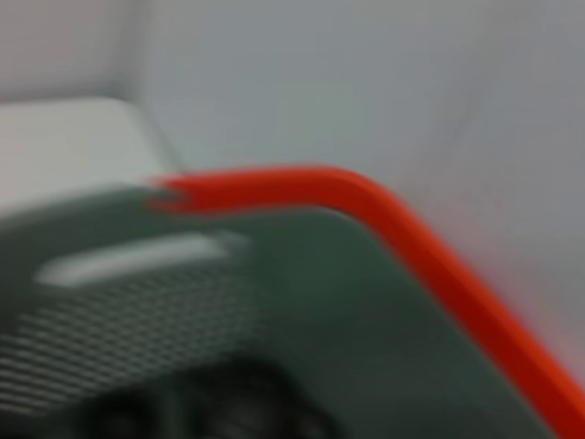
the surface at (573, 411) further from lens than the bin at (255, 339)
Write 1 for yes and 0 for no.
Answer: 0
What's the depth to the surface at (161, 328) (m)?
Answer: The depth is 0.450 meters.
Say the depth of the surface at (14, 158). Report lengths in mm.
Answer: Roughly 639 millimeters from the viewpoint.
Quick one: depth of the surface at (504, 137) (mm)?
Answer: Its depth is about 360 millimeters.
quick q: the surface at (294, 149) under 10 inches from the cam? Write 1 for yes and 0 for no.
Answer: 0
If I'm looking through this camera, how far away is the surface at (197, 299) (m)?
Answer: It's roughly 0.448 meters from the lens.
